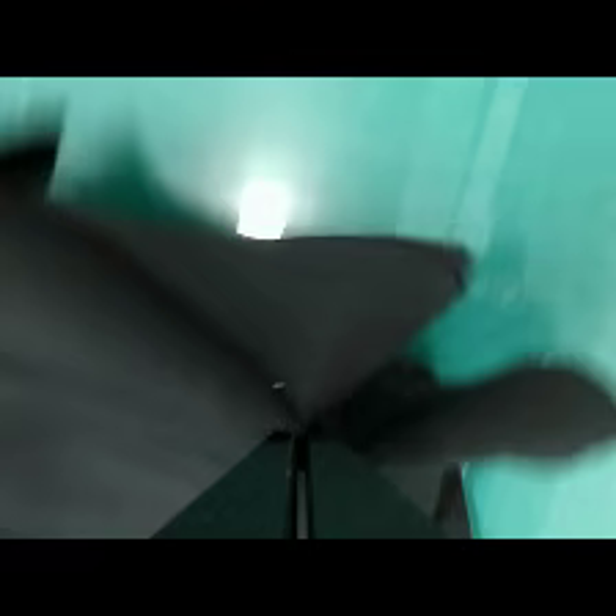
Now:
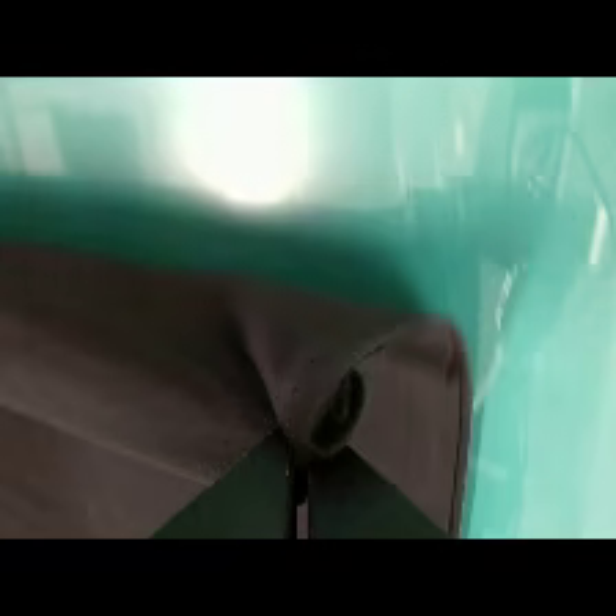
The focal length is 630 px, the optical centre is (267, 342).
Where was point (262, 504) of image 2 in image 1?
on the gripper
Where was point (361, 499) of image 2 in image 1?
on the gripper
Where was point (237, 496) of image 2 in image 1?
on the gripper
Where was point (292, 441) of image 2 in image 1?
on the gripper
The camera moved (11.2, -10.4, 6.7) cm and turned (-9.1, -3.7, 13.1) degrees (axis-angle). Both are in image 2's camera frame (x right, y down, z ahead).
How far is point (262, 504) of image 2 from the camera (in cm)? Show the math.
In image 1: it moves with the camera, so can't triangulate
Depth ≈ 11.7 cm
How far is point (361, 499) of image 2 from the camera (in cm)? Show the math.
In image 1: it moves with the camera, so can't triangulate
Depth ≈ 11.6 cm
